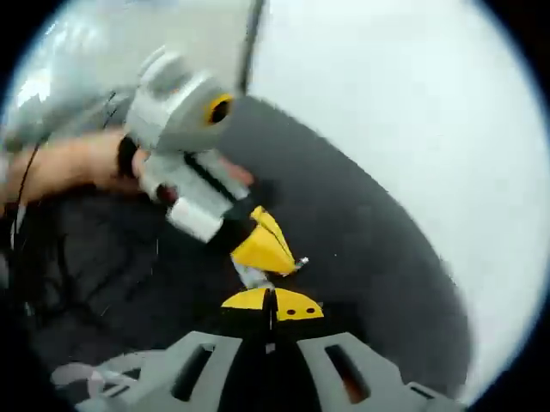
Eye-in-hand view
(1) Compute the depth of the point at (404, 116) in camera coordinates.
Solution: about 25.6 cm
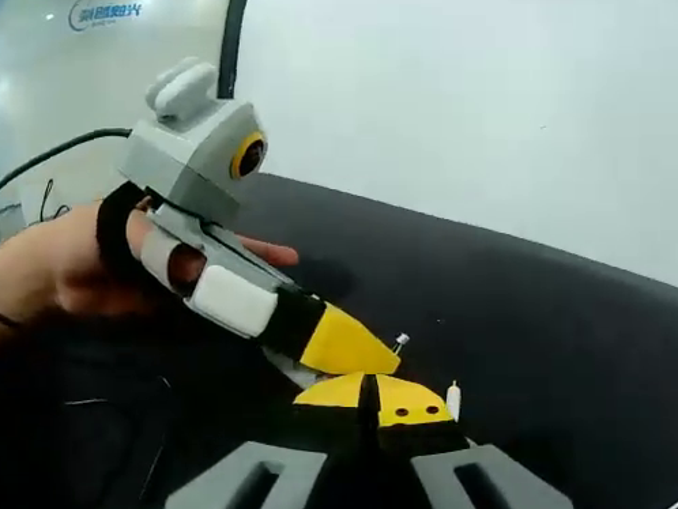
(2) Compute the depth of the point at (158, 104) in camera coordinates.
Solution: about 9.7 cm
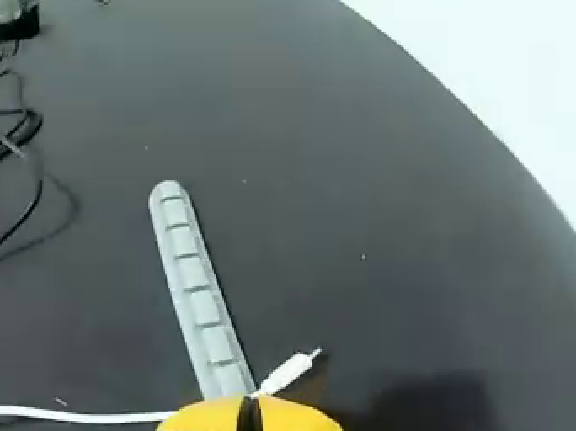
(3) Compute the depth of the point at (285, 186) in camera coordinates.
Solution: about 20.3 cm
